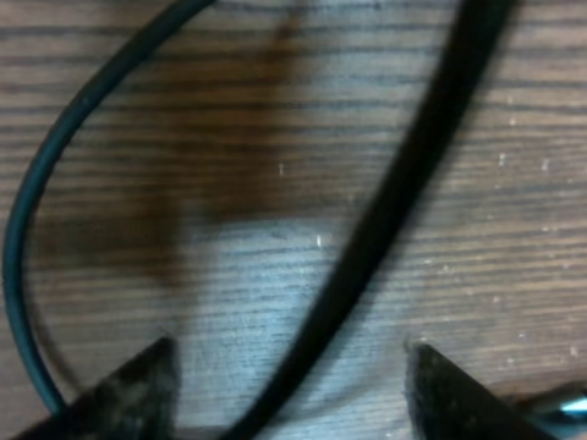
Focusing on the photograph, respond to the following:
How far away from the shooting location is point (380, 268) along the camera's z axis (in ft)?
0.379

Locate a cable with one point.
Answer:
[398,209]

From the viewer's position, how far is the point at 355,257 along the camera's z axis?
114 mm

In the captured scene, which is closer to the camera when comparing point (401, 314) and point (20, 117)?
point (20, 117)

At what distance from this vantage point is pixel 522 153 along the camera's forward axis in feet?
0.348

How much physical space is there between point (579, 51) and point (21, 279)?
0.158m

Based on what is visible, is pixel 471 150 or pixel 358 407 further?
pixel 358 407

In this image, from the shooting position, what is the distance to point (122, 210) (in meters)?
0.104

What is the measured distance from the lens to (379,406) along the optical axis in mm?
135

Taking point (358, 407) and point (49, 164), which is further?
point (358, 407)

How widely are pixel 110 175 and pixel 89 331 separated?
49 millimetres

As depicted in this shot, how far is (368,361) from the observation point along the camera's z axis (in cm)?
12.7

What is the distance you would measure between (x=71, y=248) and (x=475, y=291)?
0.117m

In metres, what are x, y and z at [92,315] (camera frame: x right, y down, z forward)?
(-0.058, 0.028, 0.114)

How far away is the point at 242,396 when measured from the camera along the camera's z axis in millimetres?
129

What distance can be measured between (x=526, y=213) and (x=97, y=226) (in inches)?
4.69

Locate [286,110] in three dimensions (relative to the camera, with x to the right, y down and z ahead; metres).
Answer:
(-0.002, -0.027, 0.098)

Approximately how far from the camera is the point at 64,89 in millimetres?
93
